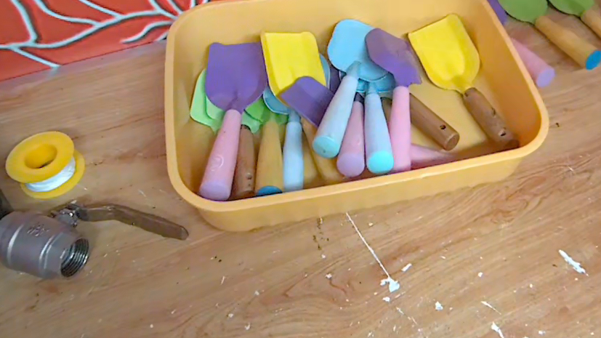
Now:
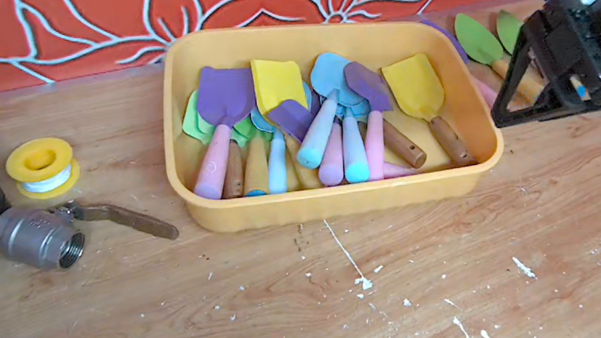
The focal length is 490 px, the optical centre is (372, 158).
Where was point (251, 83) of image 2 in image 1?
[262, 60]
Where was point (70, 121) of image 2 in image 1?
[74, 111]
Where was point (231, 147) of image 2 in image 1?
[242, 135]
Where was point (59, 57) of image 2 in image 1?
[61, 40]
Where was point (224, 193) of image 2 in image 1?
[232, 191]
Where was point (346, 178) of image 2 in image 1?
[368, 168]
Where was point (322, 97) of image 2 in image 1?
[341, 72]
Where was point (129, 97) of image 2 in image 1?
[135, 80]
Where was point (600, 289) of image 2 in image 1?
out of view
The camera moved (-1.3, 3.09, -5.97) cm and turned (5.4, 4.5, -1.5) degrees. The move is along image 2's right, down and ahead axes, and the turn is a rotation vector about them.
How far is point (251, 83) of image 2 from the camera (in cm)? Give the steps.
Same point in image 1: (262, 60)
Lens distortion: small, but non-square pixels can throw off triangulation
Estimated depth ≈ 59.3 cm
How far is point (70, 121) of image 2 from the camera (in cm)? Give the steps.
Same point in image 1: (74, 111)
Lens distortion: small
With the camera's turn undone = (74, 111) rotated by (-5.4, -4.5, 1.5) degrees = (21, 147)
Parallax in x = 21 - 70 = -49 px
Pixels from centre = 21 - 372 = -351 px
Depth = (focal length · move right - pixels from centre · move ahead) / parallax = (490 · (-1.3) - (-351) · (-5.97)) / (-49) = (-637 - 2095.47) / (-49) = -2732.47 / (-49) = 55.8 cm
